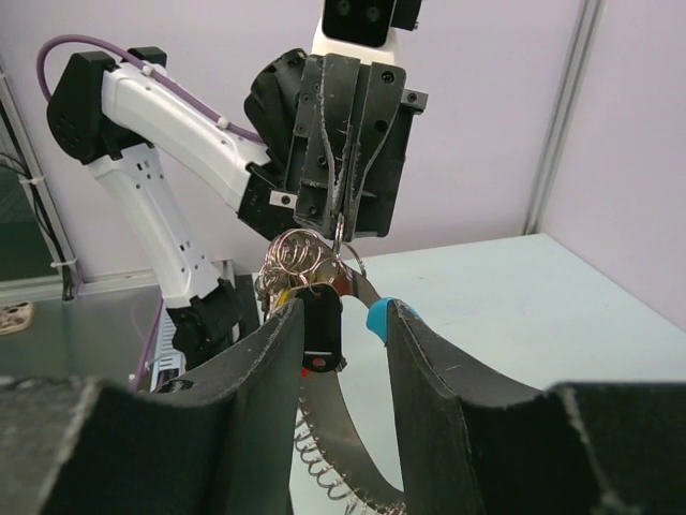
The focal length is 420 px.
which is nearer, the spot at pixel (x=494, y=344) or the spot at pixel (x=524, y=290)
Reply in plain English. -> It looks like the spot at pixel (x=494, y=344) is nearer.
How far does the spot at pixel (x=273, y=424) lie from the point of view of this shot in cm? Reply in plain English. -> Close to 8.6 cm.
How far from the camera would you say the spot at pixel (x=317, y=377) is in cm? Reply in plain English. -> The depth is 19.1 cm.
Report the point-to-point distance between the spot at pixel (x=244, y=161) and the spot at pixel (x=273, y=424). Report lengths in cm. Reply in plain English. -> Somewhere around 33.7 cm.
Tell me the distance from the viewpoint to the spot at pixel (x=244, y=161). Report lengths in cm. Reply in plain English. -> Close to 38.8 cm.
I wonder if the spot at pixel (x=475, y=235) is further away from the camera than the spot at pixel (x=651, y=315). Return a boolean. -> true
